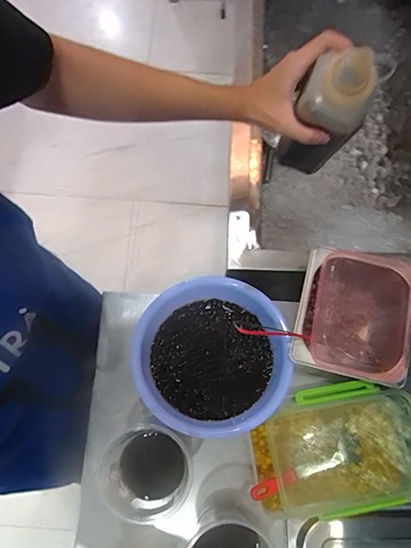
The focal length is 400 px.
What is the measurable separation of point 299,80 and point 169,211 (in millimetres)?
1032

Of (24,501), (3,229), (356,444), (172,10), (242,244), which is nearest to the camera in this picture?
(3,229)

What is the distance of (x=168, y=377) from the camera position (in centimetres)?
57.6

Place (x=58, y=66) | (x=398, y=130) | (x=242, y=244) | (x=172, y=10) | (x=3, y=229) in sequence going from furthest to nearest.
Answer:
(x=172, y=10), (x=398, y=130), (x=242, y=244), (x=58, y=66), (x=3, y=229)

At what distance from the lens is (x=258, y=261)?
62.6 centimetres

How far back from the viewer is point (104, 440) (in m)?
0.543

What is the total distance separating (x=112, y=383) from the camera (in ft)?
2.042

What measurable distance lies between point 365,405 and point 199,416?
0.234m

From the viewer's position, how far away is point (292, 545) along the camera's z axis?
550 mm

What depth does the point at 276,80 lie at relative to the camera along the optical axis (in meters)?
0.520

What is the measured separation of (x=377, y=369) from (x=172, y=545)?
38.7 cm

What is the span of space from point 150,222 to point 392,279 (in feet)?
3.530

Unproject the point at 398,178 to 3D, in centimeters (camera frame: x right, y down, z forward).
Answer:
(47.0, -22.2, 101.5)

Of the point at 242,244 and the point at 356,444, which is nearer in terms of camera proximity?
the point at 356,444

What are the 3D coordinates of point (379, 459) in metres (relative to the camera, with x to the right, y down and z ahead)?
(0.235, 0.251, 0.508)

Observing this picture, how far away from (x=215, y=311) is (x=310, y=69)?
1.075 ft

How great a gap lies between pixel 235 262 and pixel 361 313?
8.29 inches

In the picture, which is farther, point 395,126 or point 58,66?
point 395,126

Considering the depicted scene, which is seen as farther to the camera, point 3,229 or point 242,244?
point 242,244

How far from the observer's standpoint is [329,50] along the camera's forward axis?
0.484 metres

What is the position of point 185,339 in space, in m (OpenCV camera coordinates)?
(-0.029, 0.103, 0.596)

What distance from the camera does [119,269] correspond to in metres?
1.504

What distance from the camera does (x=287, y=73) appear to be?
518mm
